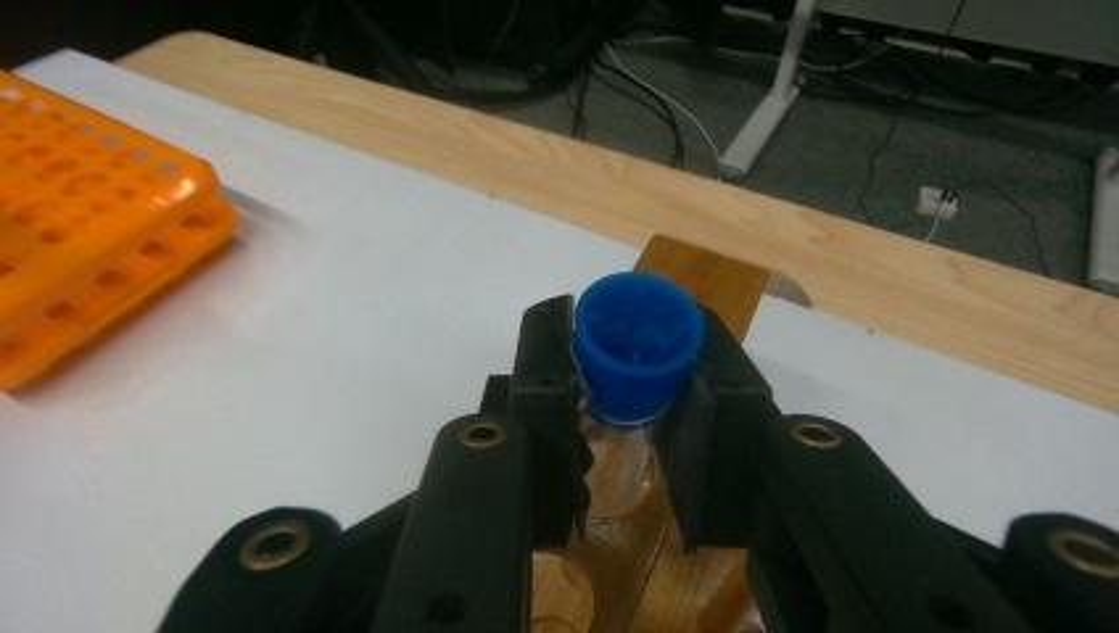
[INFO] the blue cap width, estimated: 0.018 m
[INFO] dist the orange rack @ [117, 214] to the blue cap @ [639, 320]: 0.256 m
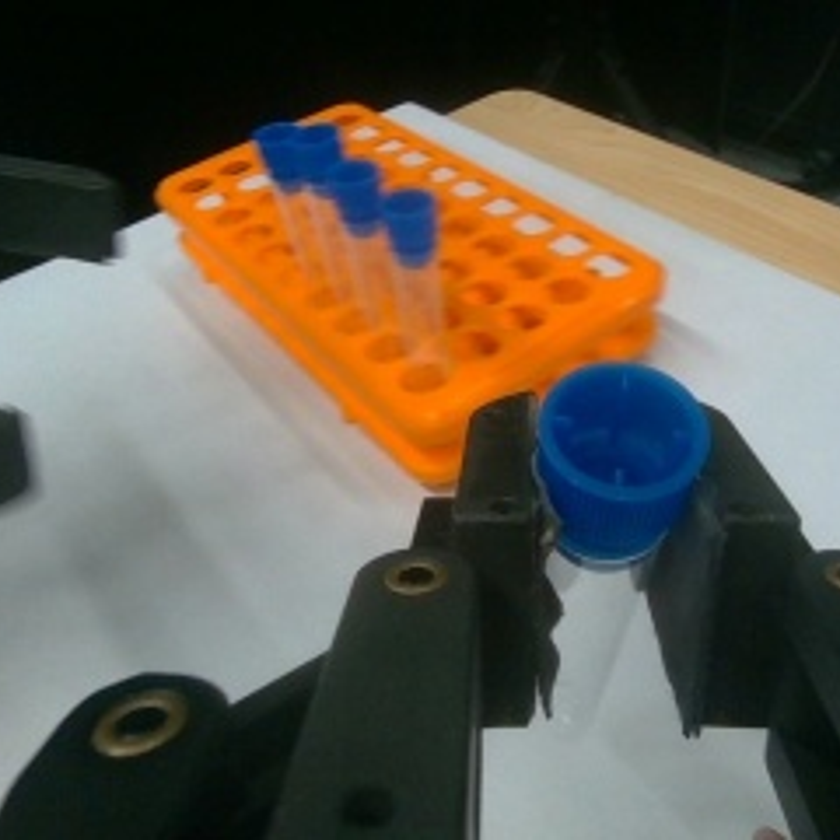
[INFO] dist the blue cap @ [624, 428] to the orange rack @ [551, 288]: 0.218 m
